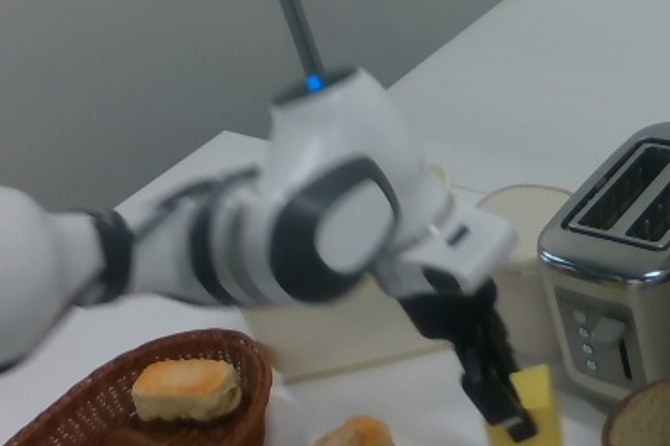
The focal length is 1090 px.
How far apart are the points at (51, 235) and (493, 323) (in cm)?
40.9
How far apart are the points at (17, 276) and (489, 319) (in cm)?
42.7
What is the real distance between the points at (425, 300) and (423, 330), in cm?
3.5
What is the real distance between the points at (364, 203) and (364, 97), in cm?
8.0
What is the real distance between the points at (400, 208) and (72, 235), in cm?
22.5
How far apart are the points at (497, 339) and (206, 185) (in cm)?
26.1
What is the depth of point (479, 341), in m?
0.866
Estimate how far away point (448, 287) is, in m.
0.803
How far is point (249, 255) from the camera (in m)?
0.726
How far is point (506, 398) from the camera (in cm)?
86.0
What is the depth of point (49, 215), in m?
0.608
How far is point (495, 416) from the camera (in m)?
0.877
